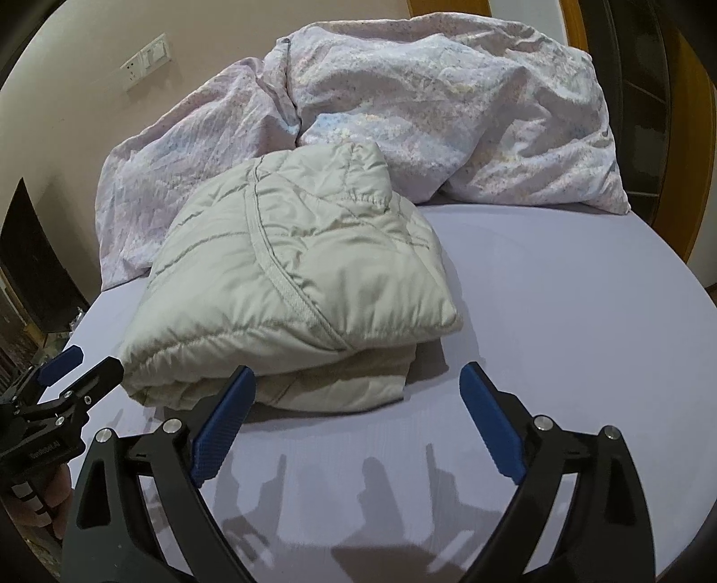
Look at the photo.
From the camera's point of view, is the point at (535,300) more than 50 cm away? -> nope
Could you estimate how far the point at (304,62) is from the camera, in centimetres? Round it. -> 33 cm
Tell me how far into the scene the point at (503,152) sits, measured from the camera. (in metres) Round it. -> 0.33 m
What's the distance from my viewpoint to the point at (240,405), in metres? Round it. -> 0.10 m
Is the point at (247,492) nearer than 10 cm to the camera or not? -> nope
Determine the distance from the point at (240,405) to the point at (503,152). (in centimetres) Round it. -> 43 cm
